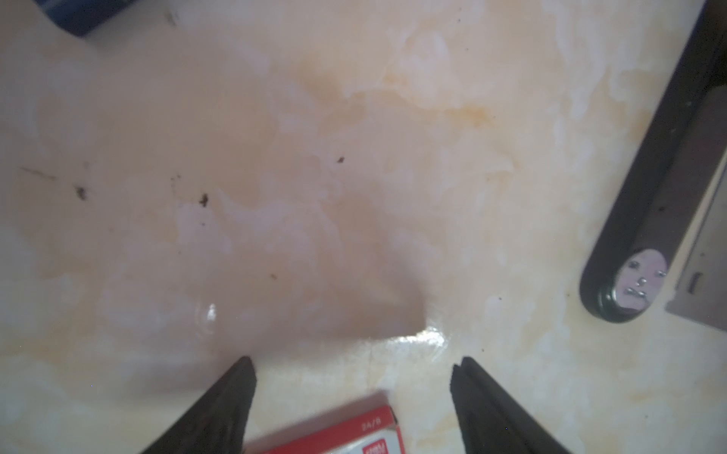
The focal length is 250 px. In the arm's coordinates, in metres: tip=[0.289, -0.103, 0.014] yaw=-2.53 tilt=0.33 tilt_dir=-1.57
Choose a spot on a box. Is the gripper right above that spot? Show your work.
Box: at (369, 434)
Spot straight below the gripper: (347, 355)
Error right in the image ≈ 0.008 m
Error up in the image ≈ -0.027 m
Image right, in the arm's axes = (cos(yaw), sin(yaw)) = (cos(-2.53), sin(-2.53)) = (-0.819, -0.574)
Image up, in the arm's axes = (-sin(yaw), cos(yaw)) = (0.574, -0.819)
Move = error right * image right + error up * image up = 0.008 * (-0.819, -0.574) + (-0.027) * (0.574, -0.819) = (-0.022, 0.018) m
Goal = tip + move = (0.289, -0.103) + (-0.022, 0.018) = (0.267, -0.085) m
Distance to move = sqrt((-0.022)^2 + 0.018^2) = 0.028 m
Lined up (within 0.02 m)? 0.028 >= 0.02, so no
